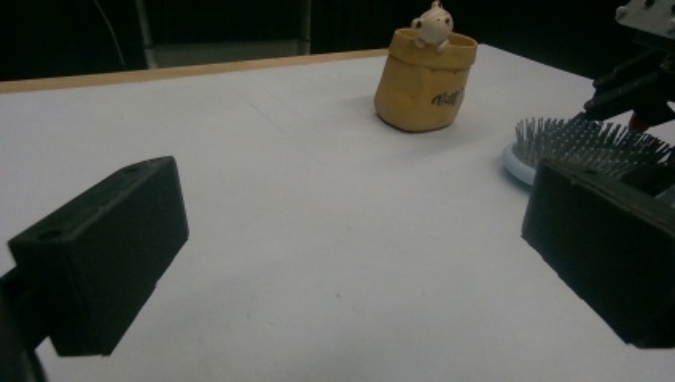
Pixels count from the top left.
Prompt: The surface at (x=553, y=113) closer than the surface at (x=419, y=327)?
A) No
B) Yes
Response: A

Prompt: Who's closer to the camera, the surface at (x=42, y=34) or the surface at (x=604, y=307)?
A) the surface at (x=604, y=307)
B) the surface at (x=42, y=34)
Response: A

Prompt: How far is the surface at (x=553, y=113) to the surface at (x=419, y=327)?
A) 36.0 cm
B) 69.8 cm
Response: A

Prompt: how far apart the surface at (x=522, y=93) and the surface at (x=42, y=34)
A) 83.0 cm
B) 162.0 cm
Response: B

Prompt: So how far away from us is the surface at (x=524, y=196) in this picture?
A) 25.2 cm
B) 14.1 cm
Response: A

